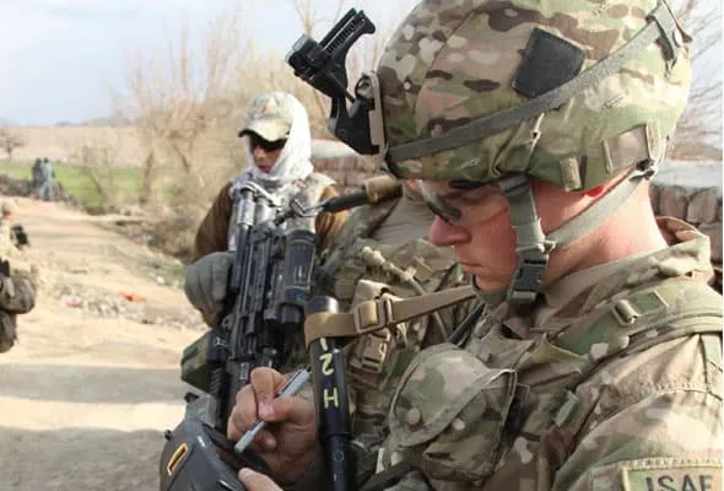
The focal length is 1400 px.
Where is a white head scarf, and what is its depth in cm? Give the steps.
Position in the image: (287, 156)
Edges: (264, 188), (306, 109)
Apparent size = sqrt((306 - 264)^2 + (188 - 109)^2) = 89 px
Real size: about 25.8 cm
Distance from the camera = focal length * real size / apparent size = 1400 * 25.8 / 89 = 405.8 cm
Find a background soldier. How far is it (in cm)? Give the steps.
Position in the image: (271, 173)
Edges: (205, 320), (303, 107)
Apparent size = sqrt((303 - 205)^2 + (320 - 107)^2) = 234 px
Real size: about 68.3 cm
Distance from the camera = focal length * real size / apparent size = 1400 * 68.3 / 234 = 408.6 cm
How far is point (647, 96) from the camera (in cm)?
211.1
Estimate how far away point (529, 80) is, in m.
2.089
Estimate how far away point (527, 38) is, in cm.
209.2
